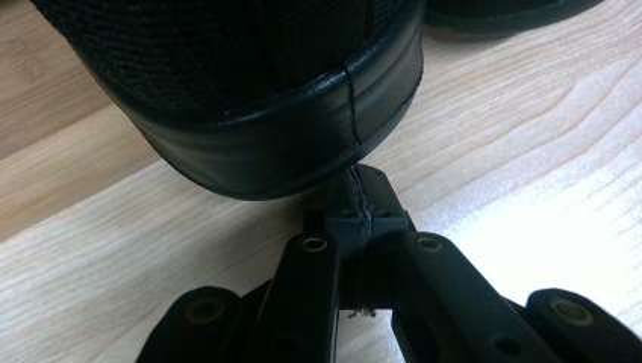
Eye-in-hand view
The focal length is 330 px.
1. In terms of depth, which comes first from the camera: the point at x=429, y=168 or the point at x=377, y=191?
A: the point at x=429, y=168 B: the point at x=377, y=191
B
